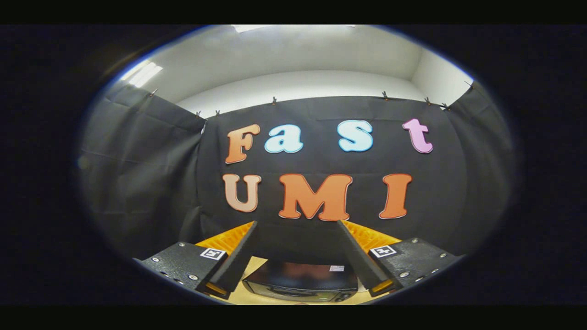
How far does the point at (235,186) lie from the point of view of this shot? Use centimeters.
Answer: approximately 88.0 cm
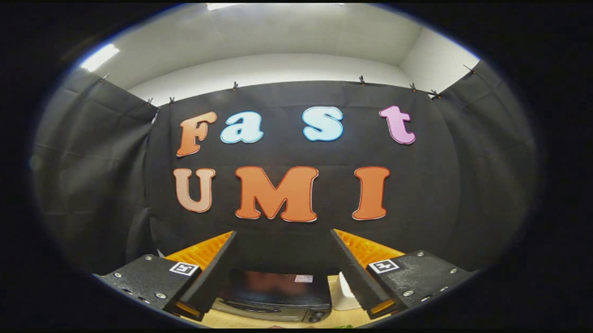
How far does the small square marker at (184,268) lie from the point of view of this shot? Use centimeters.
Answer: approximately 6.6 cm
